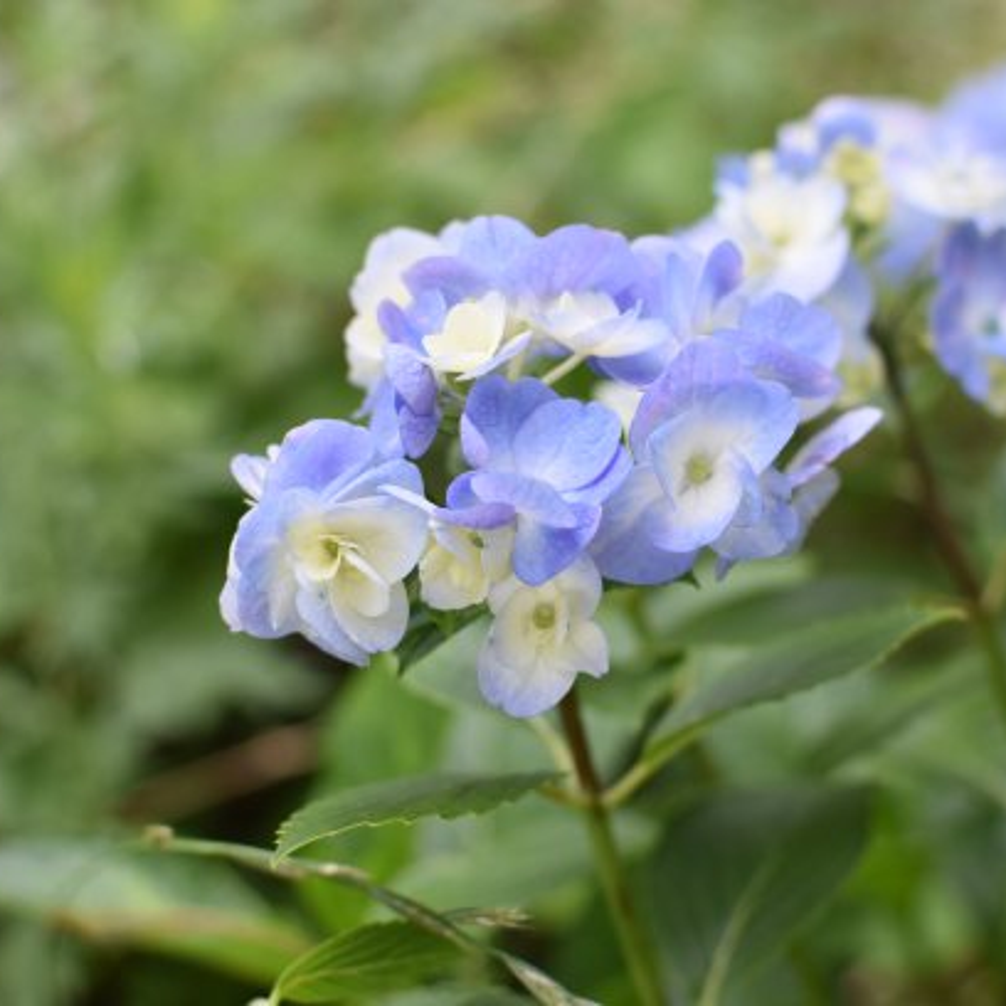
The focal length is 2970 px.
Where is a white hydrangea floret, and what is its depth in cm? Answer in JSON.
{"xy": [378, 292], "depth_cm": 50.6}
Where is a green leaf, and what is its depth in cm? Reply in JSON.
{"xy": [790, 666], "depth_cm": 52.7}
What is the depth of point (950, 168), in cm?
58.2
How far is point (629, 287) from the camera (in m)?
0.490
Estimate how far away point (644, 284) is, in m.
0.492
